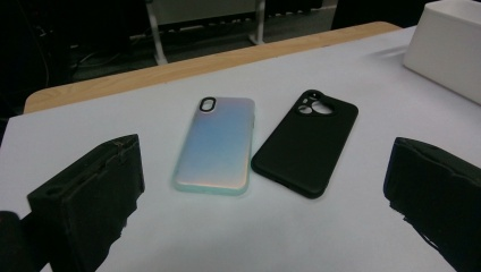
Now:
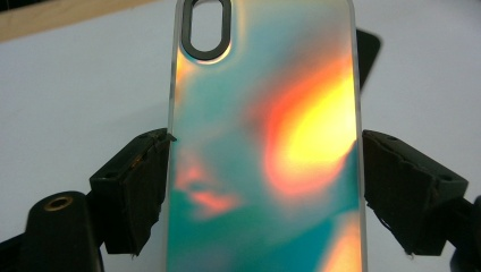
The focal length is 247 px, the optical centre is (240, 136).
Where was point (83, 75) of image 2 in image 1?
[127, 128]
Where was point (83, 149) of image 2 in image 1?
hidden
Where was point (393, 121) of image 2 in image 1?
[372, 167]
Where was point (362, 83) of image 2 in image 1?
[346, 138]
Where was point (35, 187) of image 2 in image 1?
hidden
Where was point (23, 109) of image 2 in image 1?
[79, 152]
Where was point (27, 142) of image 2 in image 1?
hidden
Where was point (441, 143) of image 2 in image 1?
hidden
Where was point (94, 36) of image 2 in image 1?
[137, 101]
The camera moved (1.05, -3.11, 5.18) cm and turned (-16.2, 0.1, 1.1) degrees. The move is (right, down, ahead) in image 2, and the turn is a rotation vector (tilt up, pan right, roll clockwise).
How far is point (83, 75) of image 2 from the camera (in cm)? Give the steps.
Match in image 1: (127, 128)
Lens distortion: small
Corrected for the turn = (127, 128) rotated by (16.2, -0.1, -1.1) degrees = (120, 58)
Parallax in x = 120 - 83 = 37 px
Pixels from centre = 120 - 240 = -120 px
Depth = (focal length * move right - pixels from centre * move ahead) / parallax = (247 * 1.05 - (-120) * 5.18) / 37 = (259.35 - (-621.6)) / 37 = 880.95 / 37 = 23.8 cm
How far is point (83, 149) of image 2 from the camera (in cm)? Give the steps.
Match in image 1: hidden, so can't triangulate
Depth ≈ 19.5 cm
